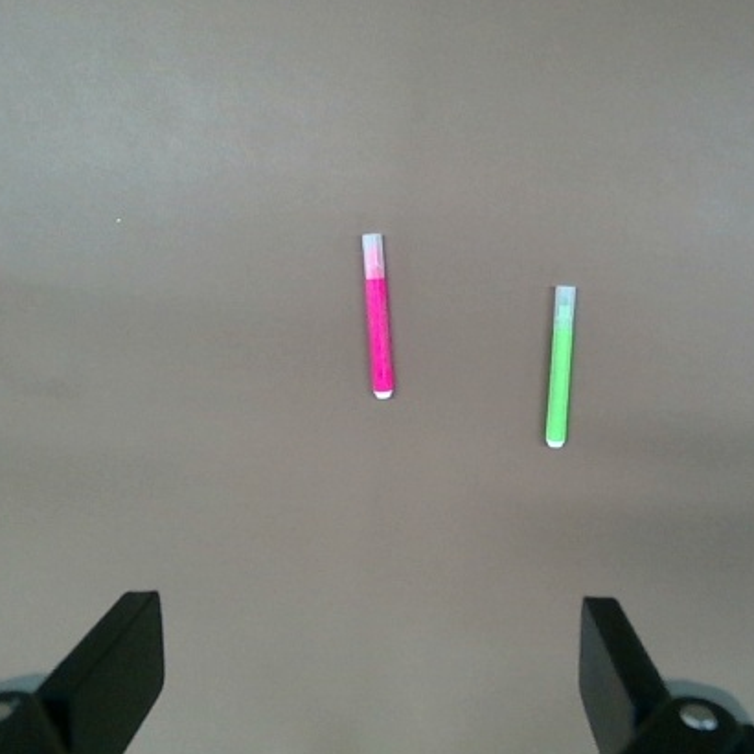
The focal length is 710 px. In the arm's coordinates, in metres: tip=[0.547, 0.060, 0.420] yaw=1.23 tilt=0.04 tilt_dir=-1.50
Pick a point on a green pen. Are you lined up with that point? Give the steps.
Green pen: at (565, 293)
Spot straight below the gripper: (425, 361)
Gap right in the image ≈ 0.113 m
Gap up in the image ≈ 0.054 m
Image right, in the arm's axes = (cos(yaw), sin(yaw)) = (cos(1.23), sin(1.23)) = (0.334, 0.942)
Image up, in the arm's axes = (-sin(yaw), cos(yaw)) = (-0.942, 0.334)
Move = gap right × image right + gap up × image up = 0.113 × (0.334, 0.942) + 0.054 × (-0.942, 0.334) = (-0.013, 0.124) m
New position = tip + move = (0.547, 0.060) + (-0.013, 0.124) = (0.534, 0.184) m
Distance to move = √((-0.013)² + 0.124²) = 0.125 m
Lined up (within 0.02 m)? 0.125 ≥ 0.02, so no
